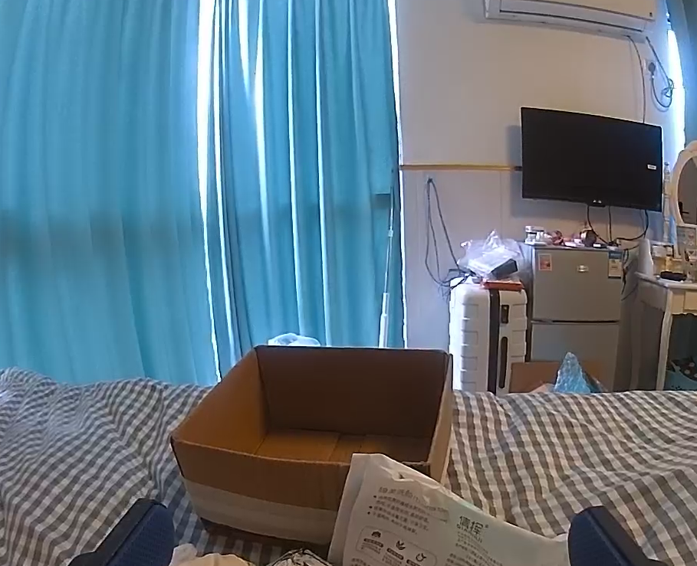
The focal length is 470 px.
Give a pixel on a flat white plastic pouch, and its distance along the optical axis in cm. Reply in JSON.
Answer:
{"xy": [445, 542], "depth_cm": 26.6}

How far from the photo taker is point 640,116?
6.120 ft

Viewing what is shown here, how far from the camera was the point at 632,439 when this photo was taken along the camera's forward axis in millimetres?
467

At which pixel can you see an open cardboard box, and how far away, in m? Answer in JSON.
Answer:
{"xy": [314, 437], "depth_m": 0.508}

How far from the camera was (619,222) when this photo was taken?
1953 mm

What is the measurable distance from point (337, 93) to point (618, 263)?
148.3cm

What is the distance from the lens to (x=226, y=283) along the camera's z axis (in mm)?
2318

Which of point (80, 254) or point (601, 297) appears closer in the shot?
point (80, 254)

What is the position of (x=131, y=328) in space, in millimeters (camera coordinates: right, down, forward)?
(-785, 137, 1584)

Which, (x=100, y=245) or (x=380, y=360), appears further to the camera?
(x=100, y=245)

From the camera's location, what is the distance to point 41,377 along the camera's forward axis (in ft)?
2.609

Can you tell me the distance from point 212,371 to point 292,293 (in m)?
0.547

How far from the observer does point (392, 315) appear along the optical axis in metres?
2.275

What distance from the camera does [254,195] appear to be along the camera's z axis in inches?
90.73

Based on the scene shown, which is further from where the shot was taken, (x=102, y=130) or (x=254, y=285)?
(x=254, y=285)

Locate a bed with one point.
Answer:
(643, 467)

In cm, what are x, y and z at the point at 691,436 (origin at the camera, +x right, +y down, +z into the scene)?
(38.7, 15.7, 41.0)

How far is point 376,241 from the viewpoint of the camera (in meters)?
2.275

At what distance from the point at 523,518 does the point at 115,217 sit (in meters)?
1.555

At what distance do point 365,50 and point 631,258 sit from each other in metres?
1.604
